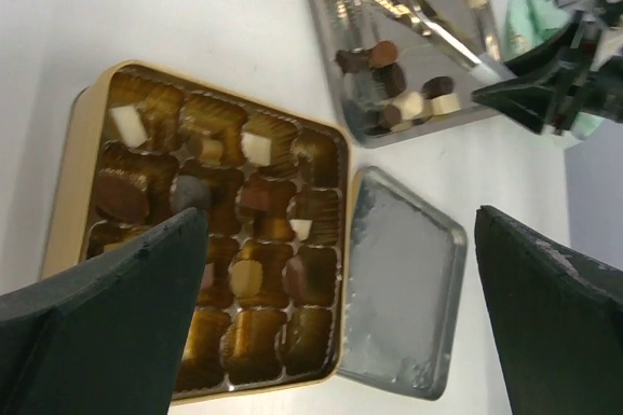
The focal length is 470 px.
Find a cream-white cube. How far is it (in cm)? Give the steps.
Position in the image: (123, 113)
Opposite edges: (121, 107), (138, 145)
Span in the image = √((138 − 121)² + (145 − 107)²) = 42 px
Physical span ≈ 2.4 cm
Distance = focal length × physical span / span in the image = 470 × 2.4 / 42 = 26.9 cm
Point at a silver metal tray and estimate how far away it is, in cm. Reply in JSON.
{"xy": [409, 243], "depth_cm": 47.6}
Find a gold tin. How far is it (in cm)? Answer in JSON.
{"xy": [266, 336], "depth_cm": 30.3}
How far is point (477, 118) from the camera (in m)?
0.60
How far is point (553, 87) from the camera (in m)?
0.42
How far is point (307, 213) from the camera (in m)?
0.34
